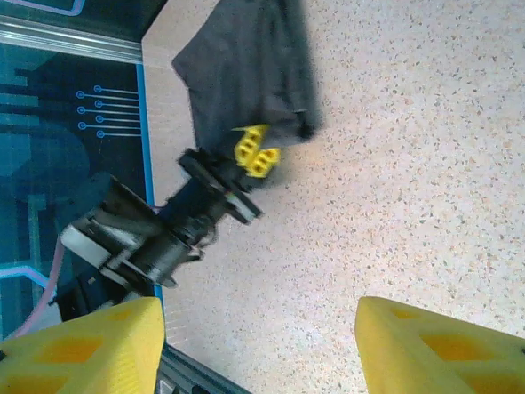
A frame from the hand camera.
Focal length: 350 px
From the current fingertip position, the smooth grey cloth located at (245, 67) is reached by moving 0.5 in left, 0.6 in up and 14.2 in forward.
